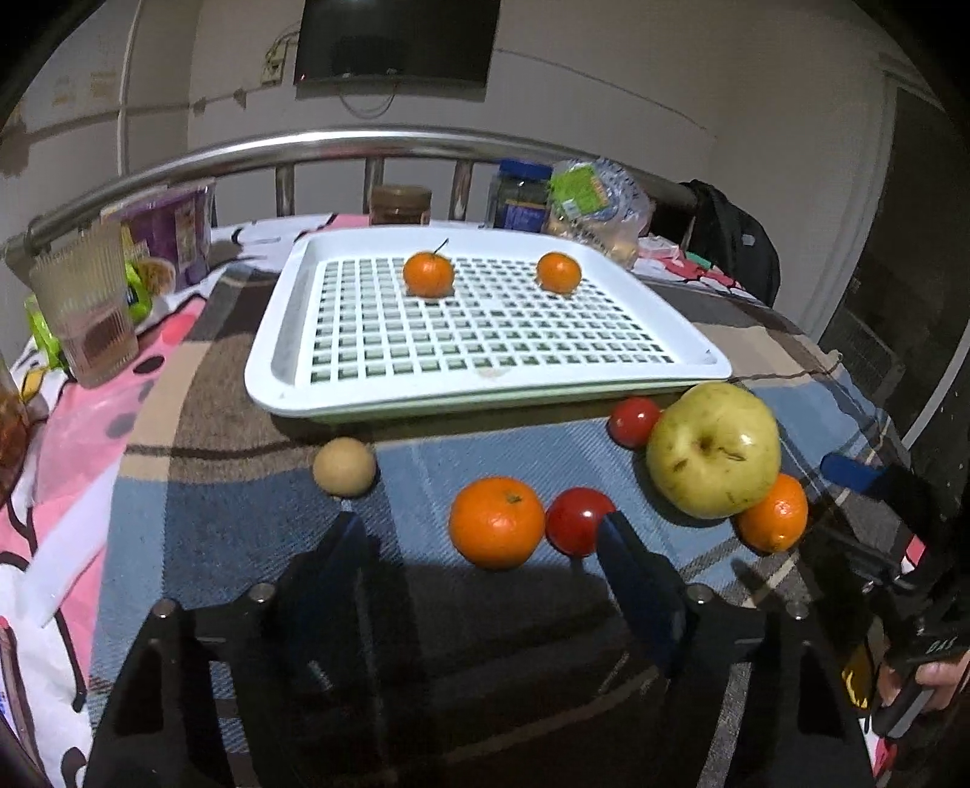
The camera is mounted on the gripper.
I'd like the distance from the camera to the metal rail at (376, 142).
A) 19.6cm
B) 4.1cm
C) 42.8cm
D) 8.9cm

C) 42.8cm

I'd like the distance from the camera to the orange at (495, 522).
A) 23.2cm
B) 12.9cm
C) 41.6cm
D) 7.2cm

B) 12.9cm

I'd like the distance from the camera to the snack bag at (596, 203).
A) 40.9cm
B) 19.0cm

A) 40.9cm

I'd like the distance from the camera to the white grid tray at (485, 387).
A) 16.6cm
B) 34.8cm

A) 16.6cm

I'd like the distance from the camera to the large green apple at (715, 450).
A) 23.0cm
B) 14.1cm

B) 14.1cm

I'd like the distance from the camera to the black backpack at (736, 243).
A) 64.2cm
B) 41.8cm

A) 64.2cm

